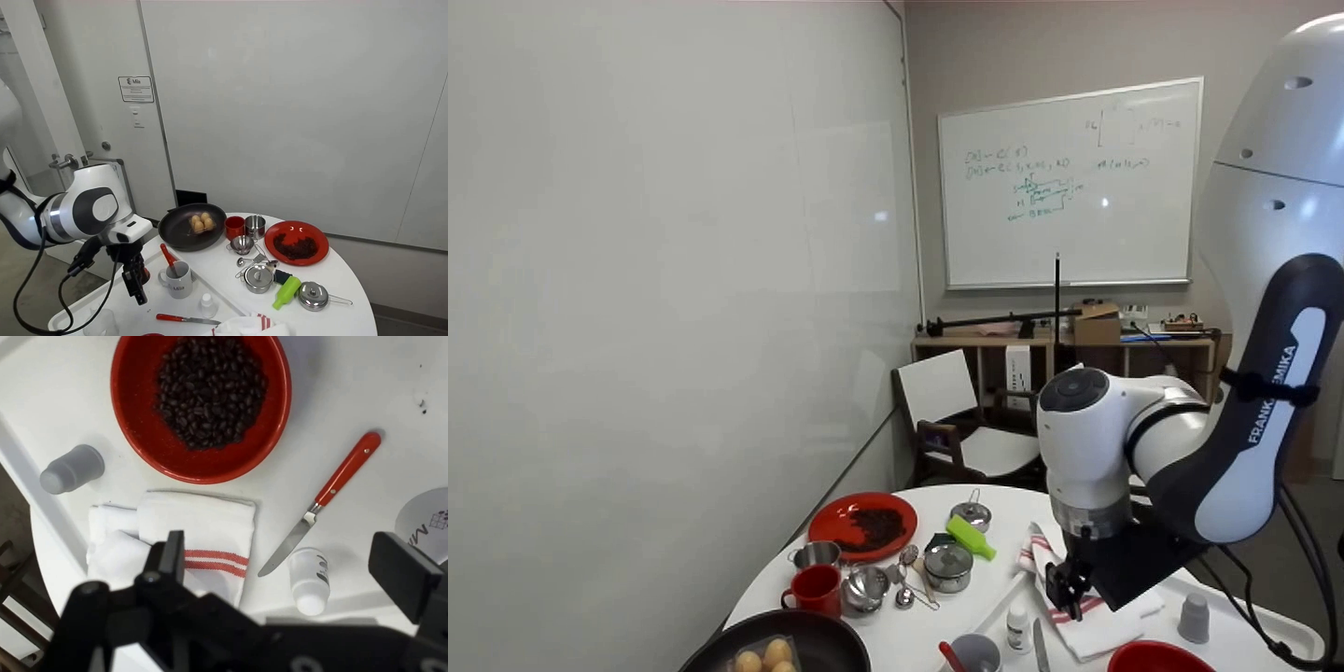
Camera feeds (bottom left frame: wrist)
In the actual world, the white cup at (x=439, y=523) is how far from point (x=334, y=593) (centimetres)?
Approximately 16.3 centimetres.
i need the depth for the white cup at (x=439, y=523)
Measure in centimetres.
Approximately 30.3 centimetres.
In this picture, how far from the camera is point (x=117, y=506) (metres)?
Approximately 0.447 metres.
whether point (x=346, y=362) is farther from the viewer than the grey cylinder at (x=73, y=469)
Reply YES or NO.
NO.
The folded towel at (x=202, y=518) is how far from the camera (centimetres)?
Approximately 40.6 centimetres.
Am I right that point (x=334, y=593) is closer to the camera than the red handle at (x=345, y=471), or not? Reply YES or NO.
NO.
